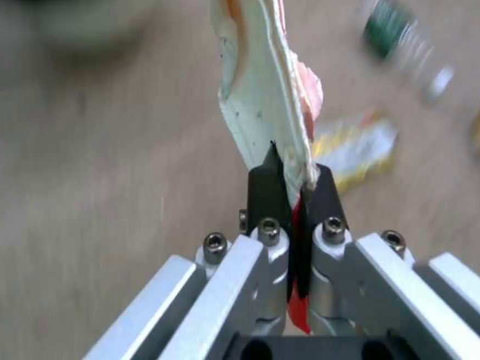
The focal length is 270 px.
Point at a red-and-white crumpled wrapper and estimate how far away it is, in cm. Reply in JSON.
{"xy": [265, 96], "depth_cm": 12.5}
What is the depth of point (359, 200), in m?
0.347
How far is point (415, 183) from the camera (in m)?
0.376
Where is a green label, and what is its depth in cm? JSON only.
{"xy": [387, 27], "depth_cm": 45.3}
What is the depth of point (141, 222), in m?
0.288
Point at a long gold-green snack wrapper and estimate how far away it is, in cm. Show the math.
Position in the image: (356, 148)
Edges: (339, 120), (370, 170)
Size in the image = √((370 - 339)² + (170 - 120)²) = 59 px
Physical size ≈ 8.1 cm
Distance from the camera = focal length × physical size / size in the image = 270 × 8.1 / 59 = 37.1 cm
